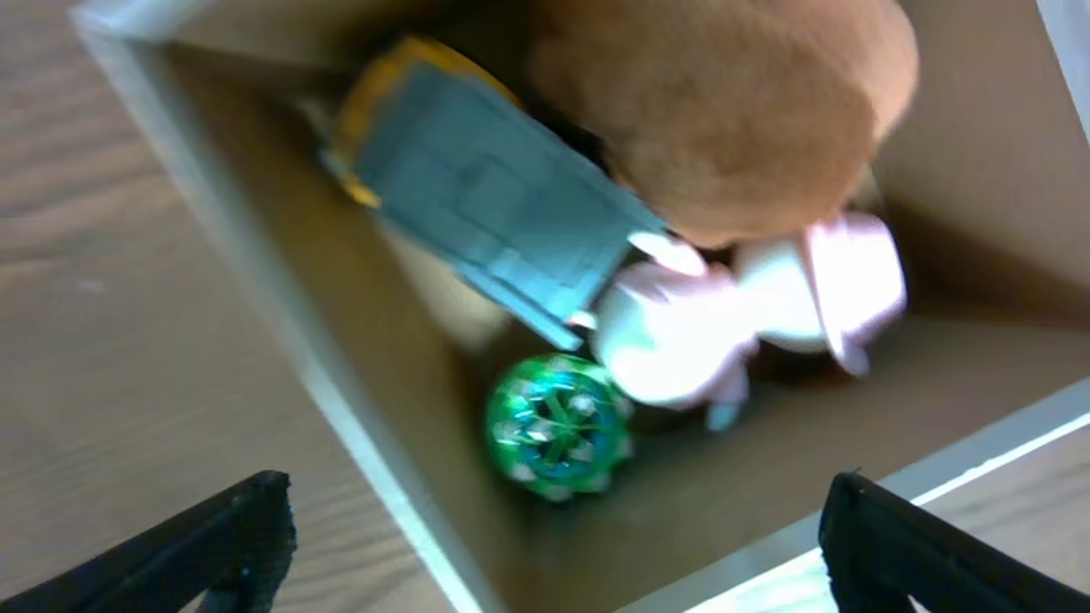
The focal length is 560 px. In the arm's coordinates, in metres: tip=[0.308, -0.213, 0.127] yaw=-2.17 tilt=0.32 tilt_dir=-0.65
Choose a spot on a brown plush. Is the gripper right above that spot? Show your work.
Brown plush: at (740, 96)
Where the gripper would land: (541, 362)
Gap right in the image: about 0.046 m
Gap up in the image: about 0.078 m
Image right, in the arm's axes = (cos(yaw), sin(yaw)) = (cos(-2.17), sin(-2.17)) = (-0.564, -0.826)
Image up, in the arm's axes = (-sin(yaw), cos(yaw)) = (0.826, -0.564)
Move = gap right * image right + gap up * image up = 0.046 * (-0.564, -0.826) + 0.078 * (0.826, -0.564) = (0.038, -0.082) m
Goal = tip + move = (0.308, -0.213) + (0.038, -0.082) = (0.346, -0.295) m
Distance to move = sqrt(0.038^2 + (-0.082)^2) = 0.090 m
Lined up (within 0.02 m)? 0.090 >= 0.02, so no
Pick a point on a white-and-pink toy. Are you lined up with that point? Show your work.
White-and-pink toy: at (808, 297)
Where the gripper would land: (541, 362)
Gap right in the image: about 0.082 m
Gap up in the image: about 0.027 m
Image right, in the arm's axes = (cos(yaw), sin(yaw)) = (cos(-2.17), sin(-2.17)) = (-0.564, -0.826)
Image up, in the arm's axes = (-sin(yaw), cos(yaw)) = (0.826, -0.564)
Move = gap right * image right + gap up * image up = 0.082 * (-0.564, -0.826) + 0.027 * (0.826, -0.564) = (-0.024, -0.083) m
Goal = tip + move = (0.308, -0.213) + (-0.024, -0.083) = (0.284, -0.296) m
Distance to move = sqrt((-0.024)^2 + (-0.083)^2) = 0.086 m
Lined up (within 0.02 m)? 0.086 >= 0.02, so no
